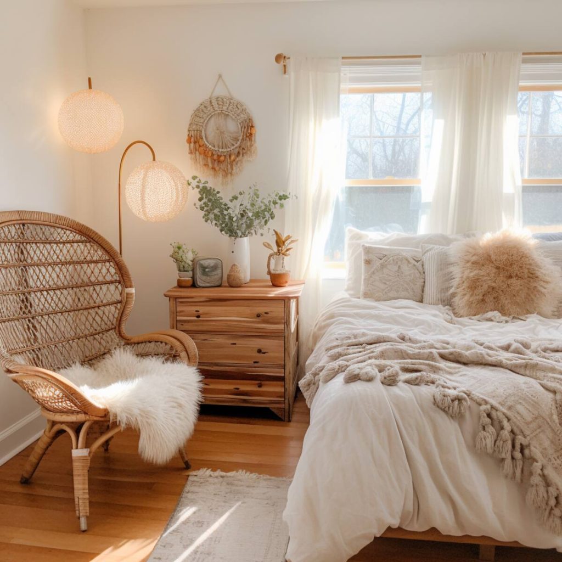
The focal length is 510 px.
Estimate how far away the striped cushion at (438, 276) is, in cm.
283.2
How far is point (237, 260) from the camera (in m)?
3.131
